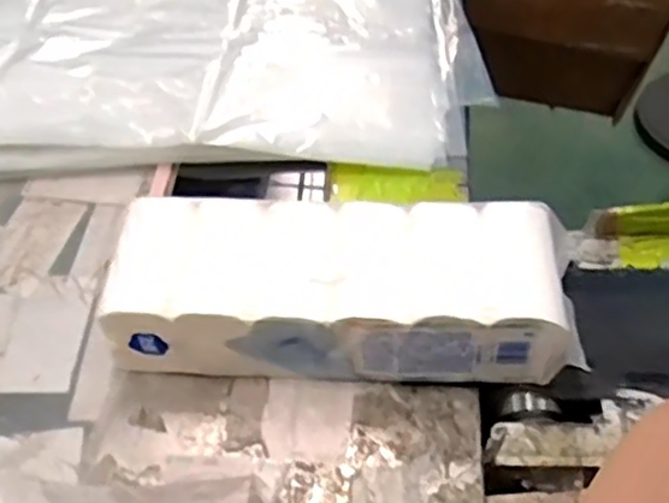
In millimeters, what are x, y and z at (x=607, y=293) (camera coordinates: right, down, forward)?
(248, 38, 694)

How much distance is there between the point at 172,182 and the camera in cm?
83.0

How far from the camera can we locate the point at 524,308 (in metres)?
0.586

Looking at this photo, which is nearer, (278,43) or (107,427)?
(107,427)

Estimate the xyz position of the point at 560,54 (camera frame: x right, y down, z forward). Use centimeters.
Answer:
(35.8, -31.2, 120.6)

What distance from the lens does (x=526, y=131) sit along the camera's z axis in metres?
1.836

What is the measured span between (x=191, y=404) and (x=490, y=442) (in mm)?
253

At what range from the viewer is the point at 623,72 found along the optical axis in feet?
3.976

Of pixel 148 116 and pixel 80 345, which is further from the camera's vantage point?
pixel 148 116

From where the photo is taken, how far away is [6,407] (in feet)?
2.175

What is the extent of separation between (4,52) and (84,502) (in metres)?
0.585

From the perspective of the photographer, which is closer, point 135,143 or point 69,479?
point 69,479

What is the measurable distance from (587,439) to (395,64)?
19.35 inches

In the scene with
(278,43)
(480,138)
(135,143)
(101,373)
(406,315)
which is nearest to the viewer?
(406,315)

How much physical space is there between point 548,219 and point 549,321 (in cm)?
11.3

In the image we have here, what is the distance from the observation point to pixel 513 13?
1.171 meters

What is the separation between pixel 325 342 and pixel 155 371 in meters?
0.163

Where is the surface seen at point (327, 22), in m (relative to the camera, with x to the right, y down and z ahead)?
(-0.008, -0.287, 0.955)

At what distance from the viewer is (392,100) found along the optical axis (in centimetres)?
86.5

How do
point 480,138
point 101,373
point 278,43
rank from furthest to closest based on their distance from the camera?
1. point 480,138
2. point 278,43
3. point 101,373

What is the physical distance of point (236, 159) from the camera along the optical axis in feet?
2.654

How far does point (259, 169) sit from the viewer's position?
81.5 cm

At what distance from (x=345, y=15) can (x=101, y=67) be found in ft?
1.000
